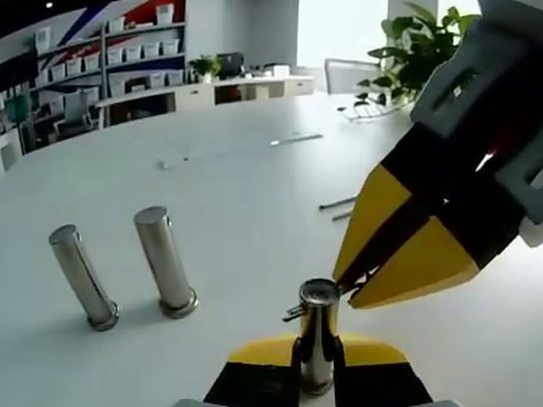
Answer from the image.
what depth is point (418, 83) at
Approximately 62.1 cm
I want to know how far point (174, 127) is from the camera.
Approximately 66.6 cm
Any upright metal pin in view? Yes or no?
Yes
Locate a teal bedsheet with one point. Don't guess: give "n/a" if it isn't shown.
n/a
